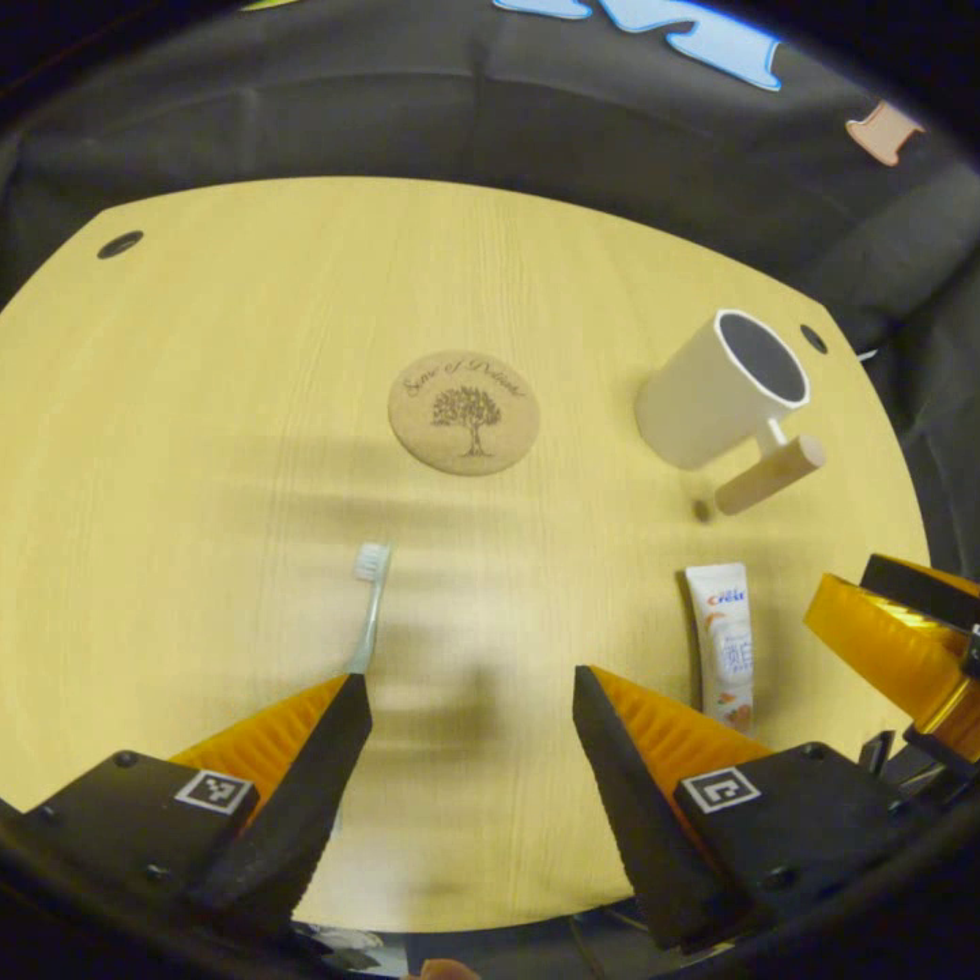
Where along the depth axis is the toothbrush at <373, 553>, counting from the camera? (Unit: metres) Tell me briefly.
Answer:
The distance between the lens and the toothbrush at <373, 553> is 0.225 m.
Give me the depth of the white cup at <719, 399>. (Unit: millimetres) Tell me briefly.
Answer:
The camera is separated from the white cup at <719, 399> by 218 mm.
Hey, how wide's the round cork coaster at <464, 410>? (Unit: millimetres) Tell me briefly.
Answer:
The round cork coaster at <464, 410> is roughly 95 mm across.
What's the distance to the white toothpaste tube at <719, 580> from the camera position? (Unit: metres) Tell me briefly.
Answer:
The distance between the lens and the white toothpaste tube at <719, 580> is 0.246 m.
